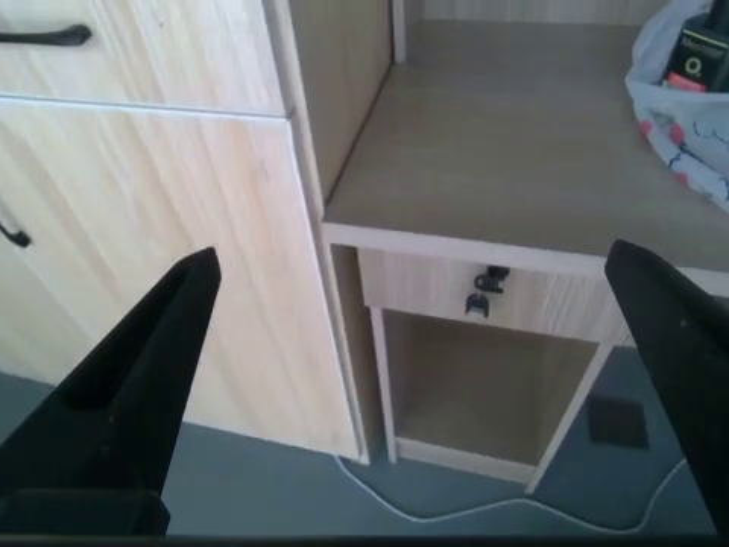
distance camera the surface at (626, 392)
Use cm. Answer in JSON.
=> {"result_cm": 107.2}
Work out how far the surface at (321, 303) is from the surface at (626, 392). Use cm. Answer in JSON.
=> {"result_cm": 81.2}
Need to know if the surface at (119, 104) is further from the camera than the surface at (594, 44). Answer in JSON.
=> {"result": false}
Does the surface at (321, 303) lie farther from the camera than the surface at (416, 249)? Answer in JSON.
=> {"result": true}
Can you tell me whether the surface at (532, 366) or the surface at (442, 186) is closer to the camera? Answer in JSON.
=> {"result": "surface at (442, 186)"}
